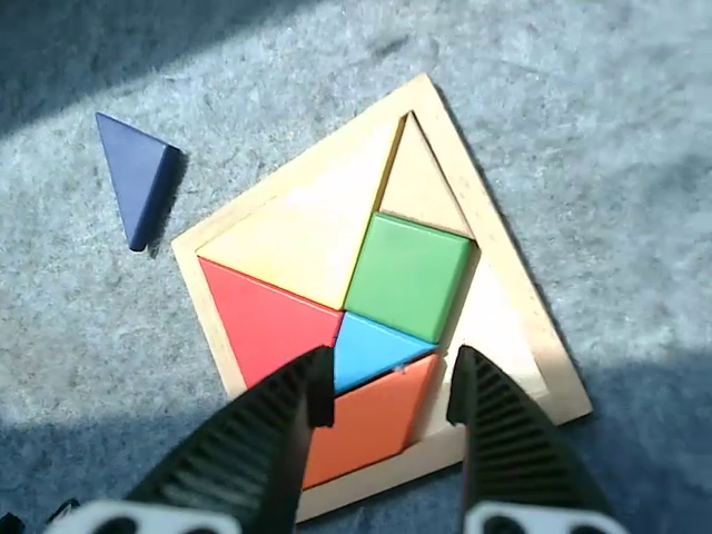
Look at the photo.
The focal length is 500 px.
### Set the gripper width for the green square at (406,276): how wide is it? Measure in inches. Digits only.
1.4

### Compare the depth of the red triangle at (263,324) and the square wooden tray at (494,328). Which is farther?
red triangle

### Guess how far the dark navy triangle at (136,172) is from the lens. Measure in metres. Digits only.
0.216

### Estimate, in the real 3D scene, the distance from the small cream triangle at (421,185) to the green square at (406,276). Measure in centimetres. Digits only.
3.1

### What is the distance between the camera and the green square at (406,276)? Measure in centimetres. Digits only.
17.0

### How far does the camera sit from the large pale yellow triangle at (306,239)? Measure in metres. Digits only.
0.185

